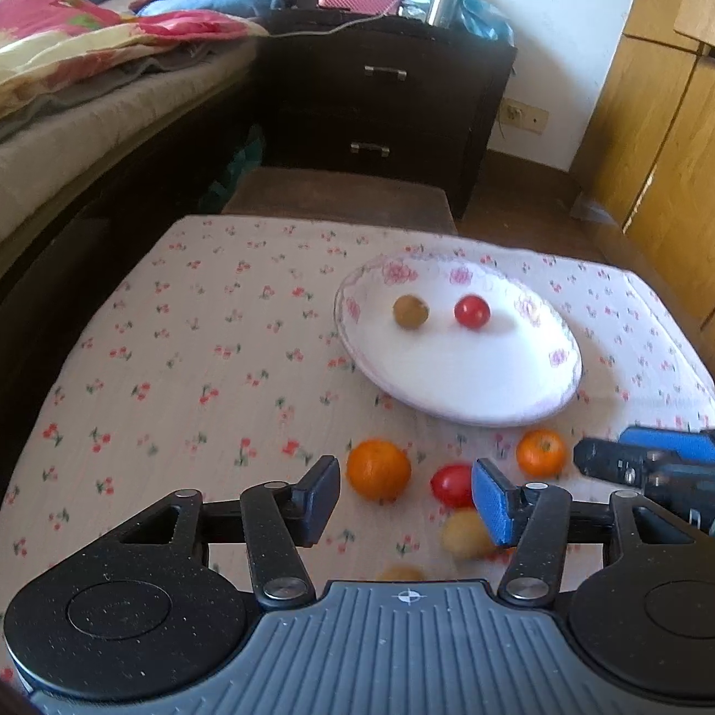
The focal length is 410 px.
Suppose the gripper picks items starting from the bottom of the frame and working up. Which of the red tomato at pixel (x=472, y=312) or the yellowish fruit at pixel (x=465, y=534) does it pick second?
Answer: the red tomato
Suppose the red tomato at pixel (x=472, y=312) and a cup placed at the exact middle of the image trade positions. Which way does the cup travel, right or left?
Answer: right
